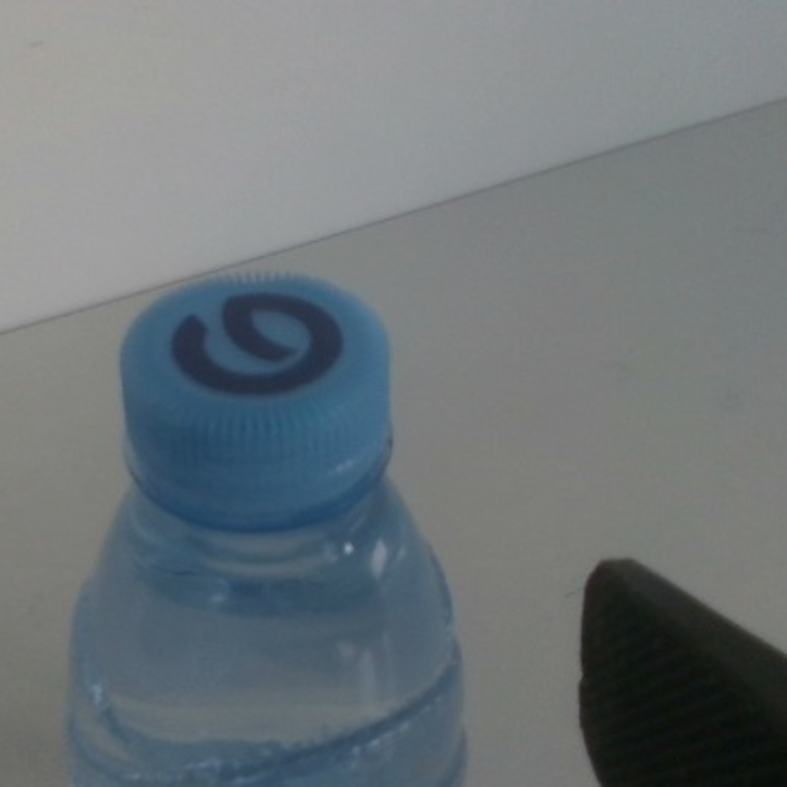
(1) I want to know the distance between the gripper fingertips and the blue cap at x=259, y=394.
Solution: 24.2 cm
